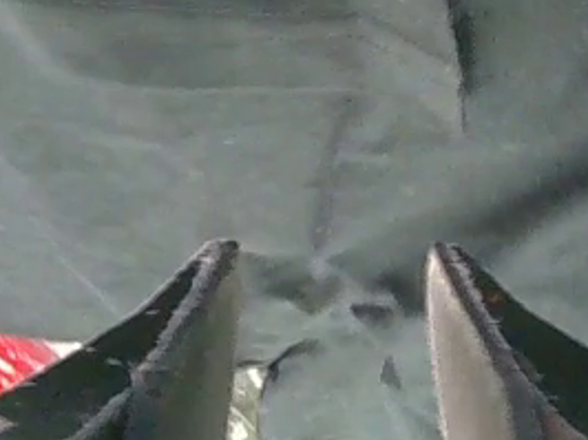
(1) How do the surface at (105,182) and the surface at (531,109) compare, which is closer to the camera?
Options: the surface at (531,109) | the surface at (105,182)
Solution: the surface at (531,109)
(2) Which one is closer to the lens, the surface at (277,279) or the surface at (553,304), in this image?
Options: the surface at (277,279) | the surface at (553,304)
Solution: the surface at (553,304)
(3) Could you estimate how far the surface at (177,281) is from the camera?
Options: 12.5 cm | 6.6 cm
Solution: 12.5 cm
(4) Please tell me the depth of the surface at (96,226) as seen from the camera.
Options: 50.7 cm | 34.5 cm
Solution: 34.5 cm
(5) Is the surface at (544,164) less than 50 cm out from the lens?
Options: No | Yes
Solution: Yes
